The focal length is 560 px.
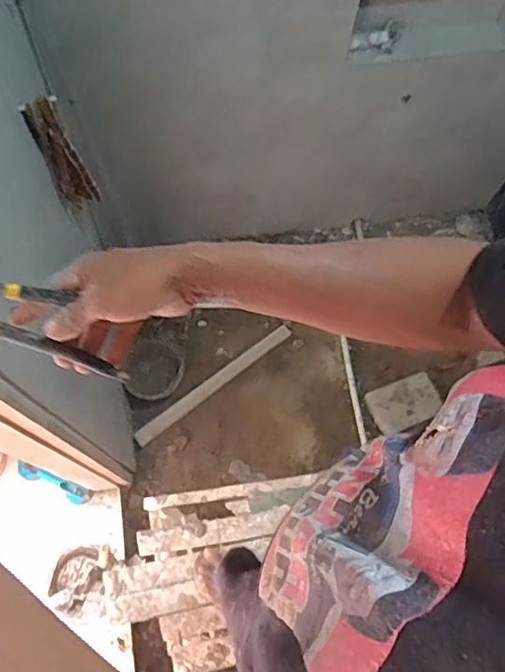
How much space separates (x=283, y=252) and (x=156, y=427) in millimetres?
2018

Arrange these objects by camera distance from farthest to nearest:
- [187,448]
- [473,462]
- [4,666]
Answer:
[187,448] > [4,666] > [473,462]

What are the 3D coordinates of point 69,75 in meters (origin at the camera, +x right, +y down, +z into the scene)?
(-0.682, -0.968, 2.096)

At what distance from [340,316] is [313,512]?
0.153 meters

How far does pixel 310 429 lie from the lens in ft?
8.389

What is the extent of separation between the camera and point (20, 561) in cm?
214.2

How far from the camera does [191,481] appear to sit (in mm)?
2377

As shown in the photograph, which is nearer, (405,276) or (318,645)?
(318,645)

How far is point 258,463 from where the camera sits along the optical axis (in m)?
2.482

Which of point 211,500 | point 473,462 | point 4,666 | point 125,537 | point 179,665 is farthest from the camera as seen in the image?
point 125,537

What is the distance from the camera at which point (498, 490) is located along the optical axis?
9.43 inches

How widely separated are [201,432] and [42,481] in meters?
0.674

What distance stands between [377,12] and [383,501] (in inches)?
75.12

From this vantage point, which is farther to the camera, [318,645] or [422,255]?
[422,255]

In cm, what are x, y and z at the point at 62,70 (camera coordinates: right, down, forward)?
(-68.9, -96.5, 204.4)

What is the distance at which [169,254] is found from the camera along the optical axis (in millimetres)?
428

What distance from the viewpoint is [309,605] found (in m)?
0.334

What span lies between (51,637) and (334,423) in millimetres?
2254

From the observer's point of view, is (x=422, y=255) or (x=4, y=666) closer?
(x=4, y=666)

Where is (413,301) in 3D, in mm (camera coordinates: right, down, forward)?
(123, -26, 432)

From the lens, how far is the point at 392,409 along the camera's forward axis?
2489 millimetres

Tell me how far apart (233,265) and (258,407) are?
83.07 inches

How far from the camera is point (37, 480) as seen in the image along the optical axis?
220.6 centimetres
